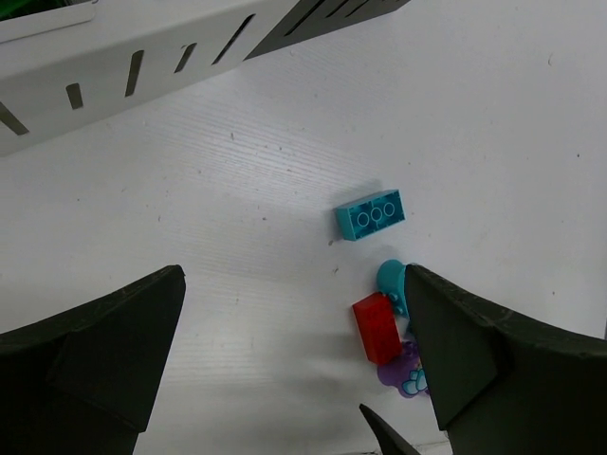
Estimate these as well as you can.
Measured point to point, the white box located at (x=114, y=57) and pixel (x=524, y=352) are 18.6 cm apart.
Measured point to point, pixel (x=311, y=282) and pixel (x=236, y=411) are 12.9 cm apart.
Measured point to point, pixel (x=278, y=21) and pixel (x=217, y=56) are 4.7 cm apart.
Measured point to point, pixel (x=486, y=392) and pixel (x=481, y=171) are 41.9 cm apart.
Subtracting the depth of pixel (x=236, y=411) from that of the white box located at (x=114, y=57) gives -15.3 cm.
